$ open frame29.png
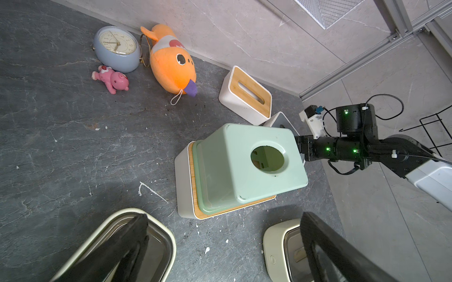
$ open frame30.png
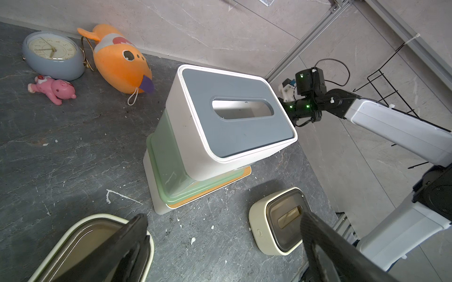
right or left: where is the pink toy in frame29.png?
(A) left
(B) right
A

